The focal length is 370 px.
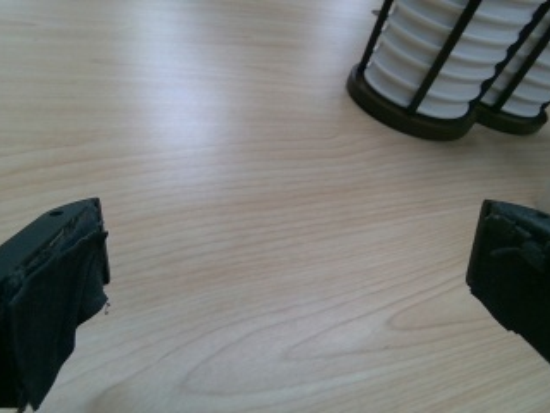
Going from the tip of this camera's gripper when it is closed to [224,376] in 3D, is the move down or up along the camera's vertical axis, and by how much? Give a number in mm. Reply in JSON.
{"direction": "down", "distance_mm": 52}

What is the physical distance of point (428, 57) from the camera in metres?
0.258

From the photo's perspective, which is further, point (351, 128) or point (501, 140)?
point (501, 140)

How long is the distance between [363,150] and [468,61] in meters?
0.090

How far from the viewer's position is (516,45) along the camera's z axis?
27.7 cm

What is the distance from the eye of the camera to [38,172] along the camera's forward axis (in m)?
0.166

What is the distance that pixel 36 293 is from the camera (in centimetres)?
6.2

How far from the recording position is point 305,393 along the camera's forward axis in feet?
0.430

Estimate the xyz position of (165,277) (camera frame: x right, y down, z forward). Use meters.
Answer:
(-0.044, 0.029, 0.148)

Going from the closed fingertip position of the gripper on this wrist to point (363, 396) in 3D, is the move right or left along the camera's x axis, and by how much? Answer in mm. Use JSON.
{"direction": "right", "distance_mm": 29}

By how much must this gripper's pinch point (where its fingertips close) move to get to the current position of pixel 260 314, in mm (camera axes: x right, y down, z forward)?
(-8, 36, 35)

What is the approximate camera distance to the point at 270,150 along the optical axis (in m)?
0.228

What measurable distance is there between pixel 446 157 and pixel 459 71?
0.059m

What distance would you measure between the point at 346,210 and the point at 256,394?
111 mm

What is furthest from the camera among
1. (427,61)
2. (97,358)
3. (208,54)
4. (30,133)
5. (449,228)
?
(208,54)

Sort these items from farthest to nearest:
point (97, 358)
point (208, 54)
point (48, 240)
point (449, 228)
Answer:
1. point (208, 54)
2. point (449, 228)
3. point (97, 358)
4. point (48, 240)

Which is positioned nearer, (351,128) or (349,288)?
(349,288)

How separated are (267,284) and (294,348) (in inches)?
1.12

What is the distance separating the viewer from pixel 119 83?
0.237m

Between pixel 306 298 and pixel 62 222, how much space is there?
109 millimetres

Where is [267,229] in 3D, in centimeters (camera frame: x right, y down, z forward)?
(-0.4, 1.1, 18.1)

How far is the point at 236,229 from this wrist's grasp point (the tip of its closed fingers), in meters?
0.066

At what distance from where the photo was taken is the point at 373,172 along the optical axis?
0.786ft

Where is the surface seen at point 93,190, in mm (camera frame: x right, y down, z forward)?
(-85, -8, 168)

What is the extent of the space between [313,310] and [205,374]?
0.170 ft

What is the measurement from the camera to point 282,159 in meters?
0.225

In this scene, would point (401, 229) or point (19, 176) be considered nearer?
point (19, 176)
